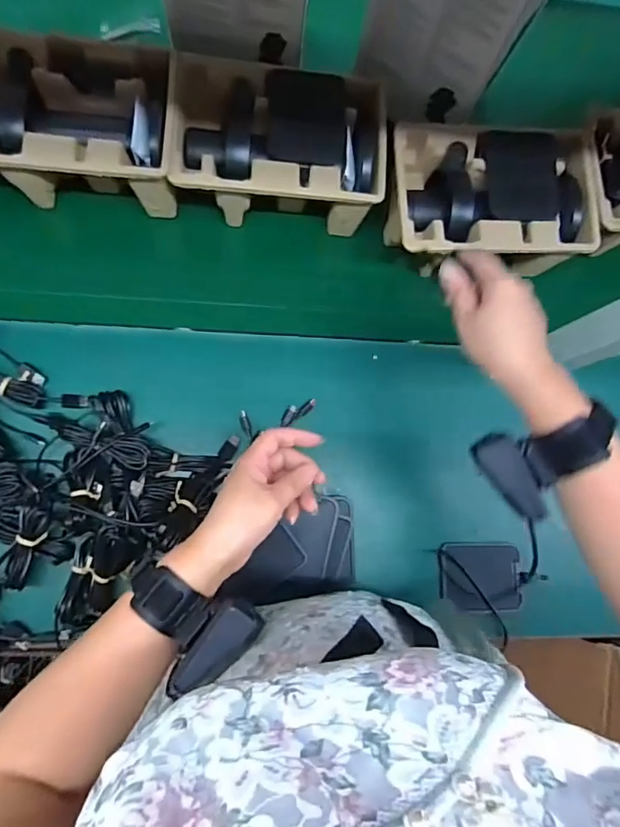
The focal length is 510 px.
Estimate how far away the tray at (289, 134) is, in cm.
57.7
